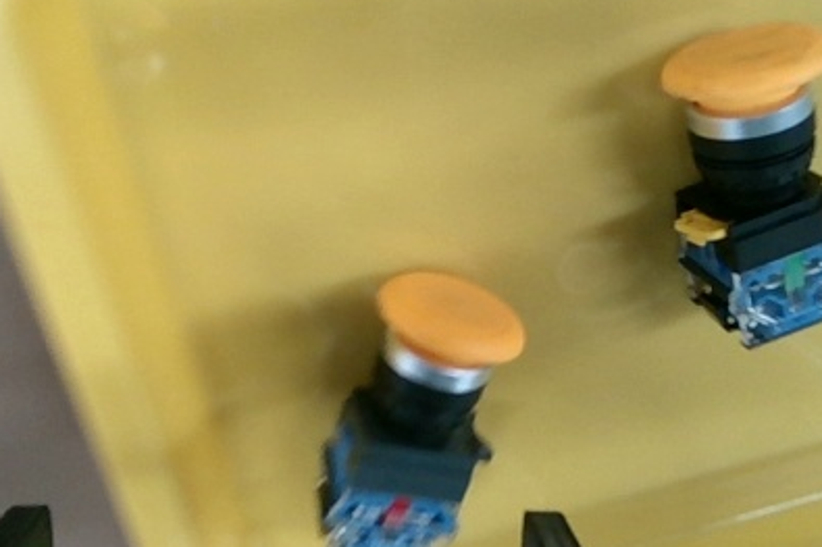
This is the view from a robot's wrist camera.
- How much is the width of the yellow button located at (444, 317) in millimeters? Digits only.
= 39
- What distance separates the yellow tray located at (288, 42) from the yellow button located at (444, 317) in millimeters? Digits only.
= 79
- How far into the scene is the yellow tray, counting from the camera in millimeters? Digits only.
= 196
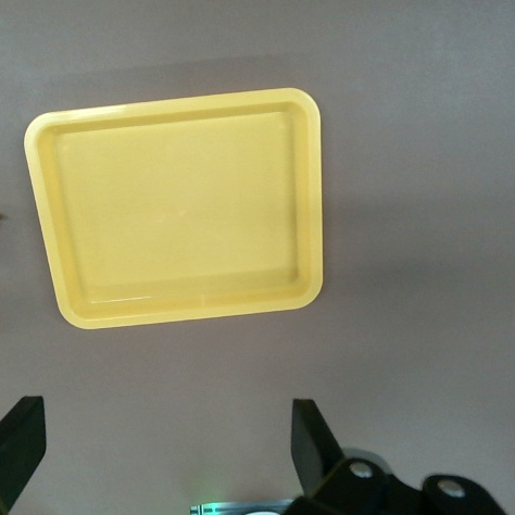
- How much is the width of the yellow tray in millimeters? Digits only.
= 332
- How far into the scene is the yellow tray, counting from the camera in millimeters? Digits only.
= 520
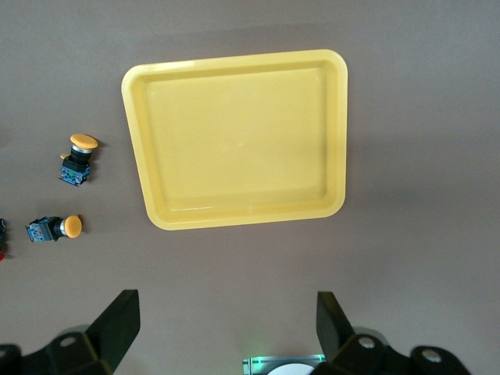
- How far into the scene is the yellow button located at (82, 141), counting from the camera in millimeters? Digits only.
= 468
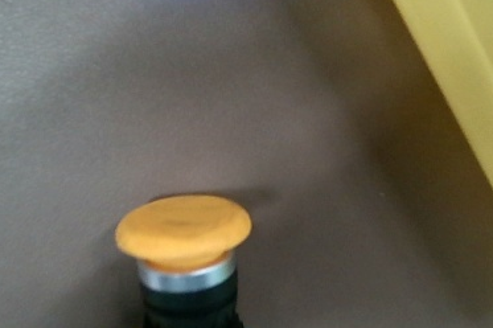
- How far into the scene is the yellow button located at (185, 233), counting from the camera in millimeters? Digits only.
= 142
